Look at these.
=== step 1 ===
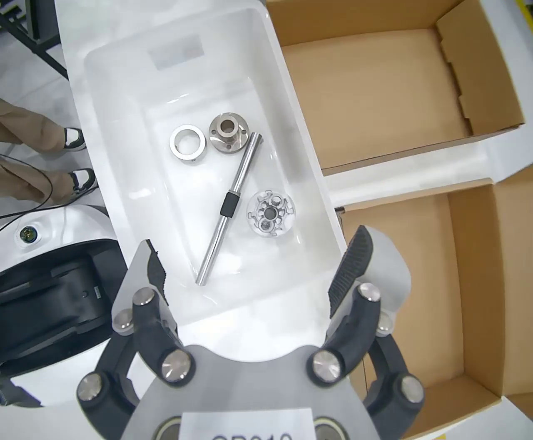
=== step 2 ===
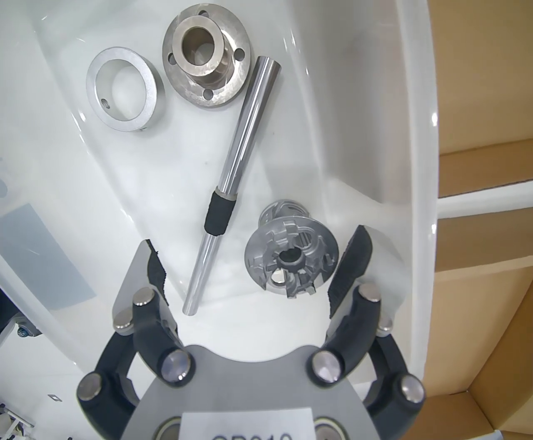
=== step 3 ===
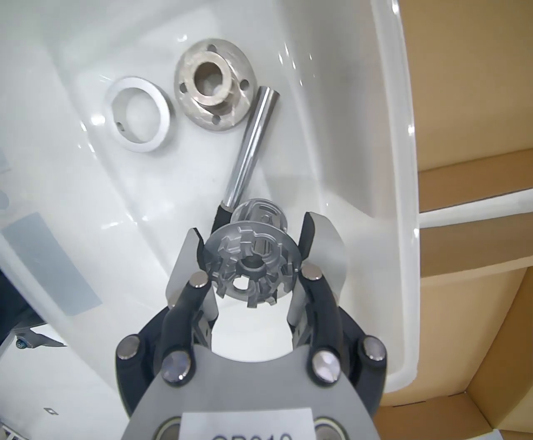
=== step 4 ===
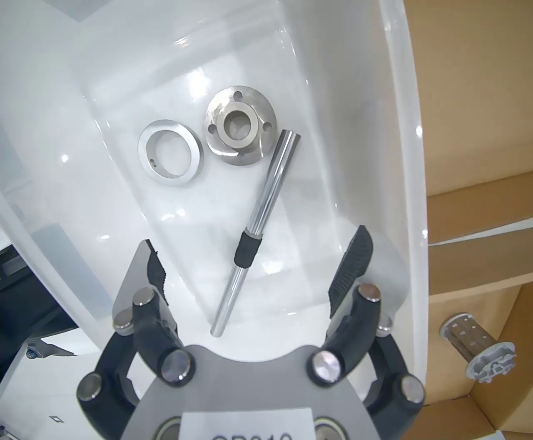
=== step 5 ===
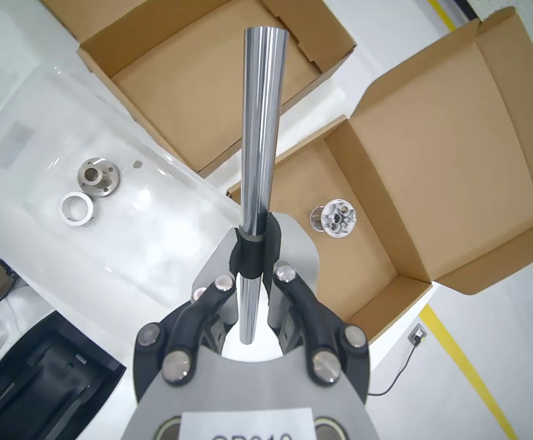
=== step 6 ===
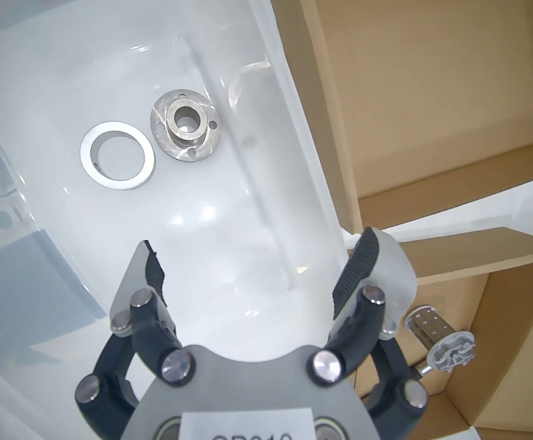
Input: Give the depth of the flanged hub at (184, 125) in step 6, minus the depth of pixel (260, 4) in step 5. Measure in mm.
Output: -144mm.
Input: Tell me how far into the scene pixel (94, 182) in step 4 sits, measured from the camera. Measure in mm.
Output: 189mm.
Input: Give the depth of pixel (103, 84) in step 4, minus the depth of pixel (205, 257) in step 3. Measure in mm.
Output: 52mm.
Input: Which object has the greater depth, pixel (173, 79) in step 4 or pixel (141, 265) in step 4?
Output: Pixel (173, 79) in step 4.
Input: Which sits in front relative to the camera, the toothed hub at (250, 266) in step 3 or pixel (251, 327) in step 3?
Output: The toothed hub at (250, 266) in step 3.
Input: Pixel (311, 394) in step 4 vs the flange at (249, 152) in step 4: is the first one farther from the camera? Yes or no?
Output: No.
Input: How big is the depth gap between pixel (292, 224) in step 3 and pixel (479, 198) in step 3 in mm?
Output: 78mm.
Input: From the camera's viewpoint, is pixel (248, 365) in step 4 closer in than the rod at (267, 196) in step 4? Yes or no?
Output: Yes.
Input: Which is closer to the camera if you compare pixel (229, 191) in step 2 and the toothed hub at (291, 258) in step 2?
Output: The toothed hub at (291, 258) in step 2.
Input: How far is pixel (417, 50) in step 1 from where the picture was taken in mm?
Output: 295mm.
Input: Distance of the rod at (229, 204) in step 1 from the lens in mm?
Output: 279mm.
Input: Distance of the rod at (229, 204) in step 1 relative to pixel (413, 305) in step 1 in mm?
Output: 317mm.
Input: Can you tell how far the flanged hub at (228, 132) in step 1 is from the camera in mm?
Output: 276mm.
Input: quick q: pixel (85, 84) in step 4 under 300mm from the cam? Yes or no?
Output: Yes.
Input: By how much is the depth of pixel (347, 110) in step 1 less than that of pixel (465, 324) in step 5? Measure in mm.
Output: 832mm.
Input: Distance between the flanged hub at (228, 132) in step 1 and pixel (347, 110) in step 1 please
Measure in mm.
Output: 182mm.
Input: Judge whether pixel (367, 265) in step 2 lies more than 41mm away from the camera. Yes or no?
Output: Yes.
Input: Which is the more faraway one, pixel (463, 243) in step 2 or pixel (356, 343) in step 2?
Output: Pixel (463, 243) in step 2.
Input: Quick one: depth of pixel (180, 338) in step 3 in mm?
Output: 65mm.
